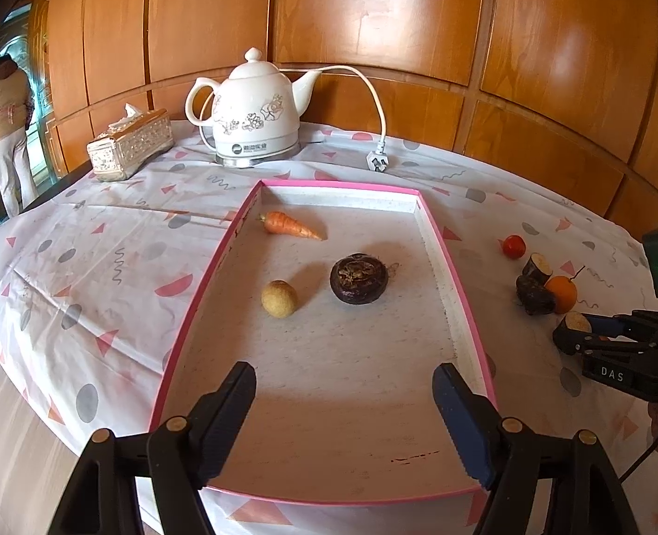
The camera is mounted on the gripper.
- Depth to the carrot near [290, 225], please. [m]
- 0.270 m or so.
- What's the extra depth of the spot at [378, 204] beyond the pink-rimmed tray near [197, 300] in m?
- The spot at [378, 204] sits 0.139 m further back.
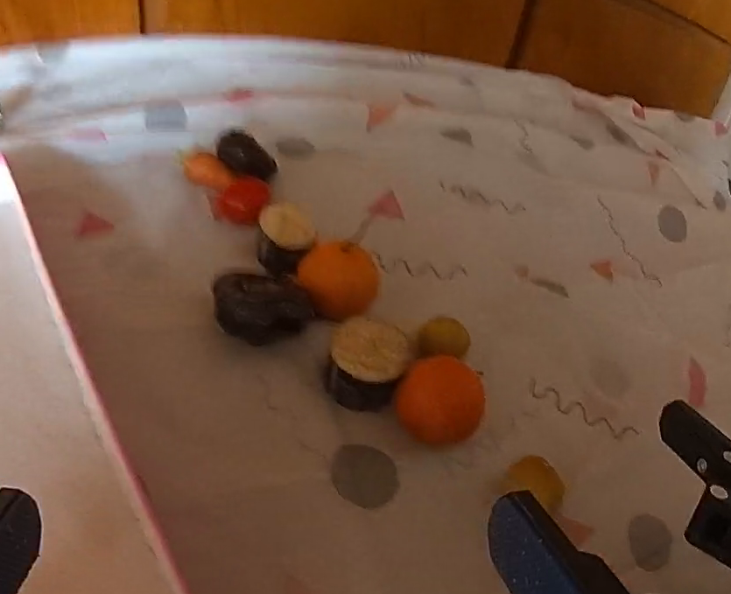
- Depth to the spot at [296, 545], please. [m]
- 0.186 m or so.
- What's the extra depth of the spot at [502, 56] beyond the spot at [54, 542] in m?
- The spot at [502, 56] sits 0.388 m further back.
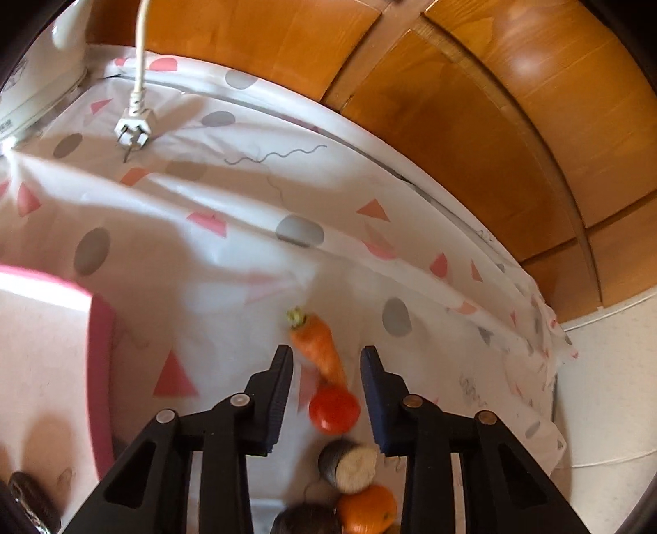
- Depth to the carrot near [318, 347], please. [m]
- 0.139 m or so.
